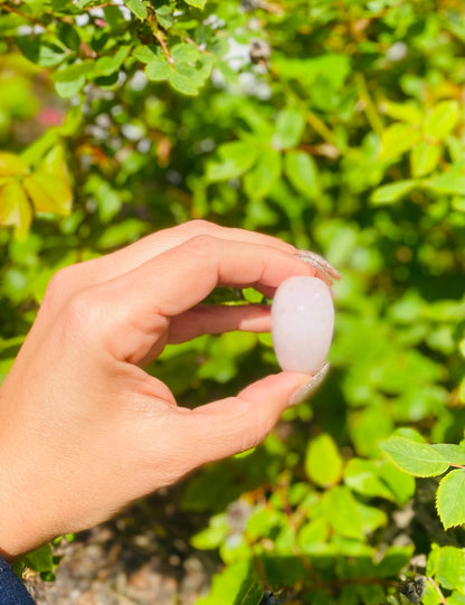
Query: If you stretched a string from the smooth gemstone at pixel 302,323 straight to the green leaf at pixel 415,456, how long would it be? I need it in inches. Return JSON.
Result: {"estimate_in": 2.3}
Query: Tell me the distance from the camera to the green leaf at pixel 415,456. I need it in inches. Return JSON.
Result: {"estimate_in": 11.7}
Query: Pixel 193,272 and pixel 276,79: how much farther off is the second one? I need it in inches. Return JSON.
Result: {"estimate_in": 4.1}
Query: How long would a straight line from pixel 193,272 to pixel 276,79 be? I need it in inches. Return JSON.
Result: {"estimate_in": 5.6}
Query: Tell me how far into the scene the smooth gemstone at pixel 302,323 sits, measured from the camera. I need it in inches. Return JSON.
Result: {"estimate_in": 12.2}
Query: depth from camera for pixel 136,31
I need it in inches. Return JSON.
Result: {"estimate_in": 12.7}
